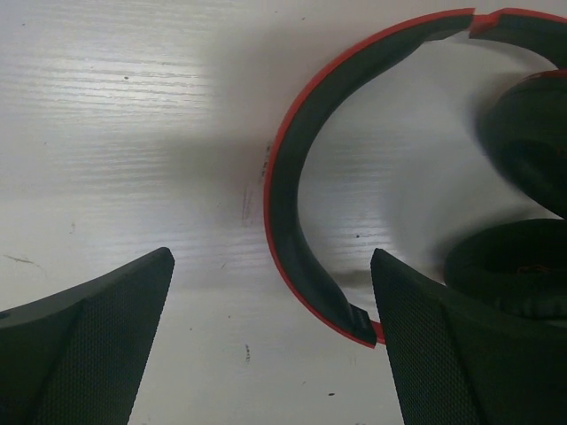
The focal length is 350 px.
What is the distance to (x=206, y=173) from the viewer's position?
0.621 ft

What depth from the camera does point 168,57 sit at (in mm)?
167

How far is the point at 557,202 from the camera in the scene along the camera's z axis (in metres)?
0.182

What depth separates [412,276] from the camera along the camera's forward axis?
109 mm

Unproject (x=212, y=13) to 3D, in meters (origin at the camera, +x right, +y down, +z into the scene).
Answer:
(-0.034, -0.096, 0.163)

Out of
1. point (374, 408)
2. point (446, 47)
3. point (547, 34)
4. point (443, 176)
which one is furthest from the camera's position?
point (374, 408)

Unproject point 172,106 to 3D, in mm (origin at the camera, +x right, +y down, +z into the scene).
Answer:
(-56, -55, 175)

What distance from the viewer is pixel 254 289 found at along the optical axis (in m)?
0.218

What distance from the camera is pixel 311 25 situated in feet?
0.561

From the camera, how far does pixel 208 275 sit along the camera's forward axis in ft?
0.691

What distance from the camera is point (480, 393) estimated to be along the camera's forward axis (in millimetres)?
70

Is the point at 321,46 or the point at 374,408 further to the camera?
the point at 374,408

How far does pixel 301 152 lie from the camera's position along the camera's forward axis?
15.8 cm

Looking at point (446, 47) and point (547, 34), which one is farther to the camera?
point (446, 47)

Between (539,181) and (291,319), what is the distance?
163mm

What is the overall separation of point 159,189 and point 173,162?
0.017m

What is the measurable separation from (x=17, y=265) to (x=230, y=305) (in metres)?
0.122

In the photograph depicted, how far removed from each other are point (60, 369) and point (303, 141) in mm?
120

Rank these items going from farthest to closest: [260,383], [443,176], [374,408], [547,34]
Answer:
[374,408], [260,383], [443,176], [547,34]

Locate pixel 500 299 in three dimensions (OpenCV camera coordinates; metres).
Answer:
(0.103, 0.040, 0.164)

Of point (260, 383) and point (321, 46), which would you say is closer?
point (321, 46)

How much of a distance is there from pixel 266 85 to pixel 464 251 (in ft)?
0.488

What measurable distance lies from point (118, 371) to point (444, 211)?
195 millimetres
